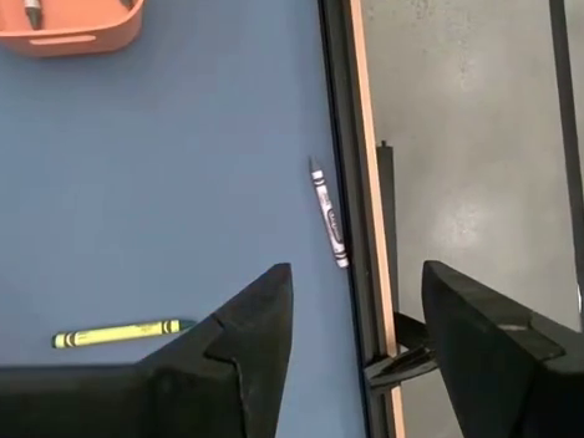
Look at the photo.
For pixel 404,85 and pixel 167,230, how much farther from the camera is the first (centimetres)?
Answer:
95.4
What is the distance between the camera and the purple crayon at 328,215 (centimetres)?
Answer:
31.6
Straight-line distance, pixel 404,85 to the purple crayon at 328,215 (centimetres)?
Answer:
107.0
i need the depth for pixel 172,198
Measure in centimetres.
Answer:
29.5
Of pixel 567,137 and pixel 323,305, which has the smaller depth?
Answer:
pixel 323,305
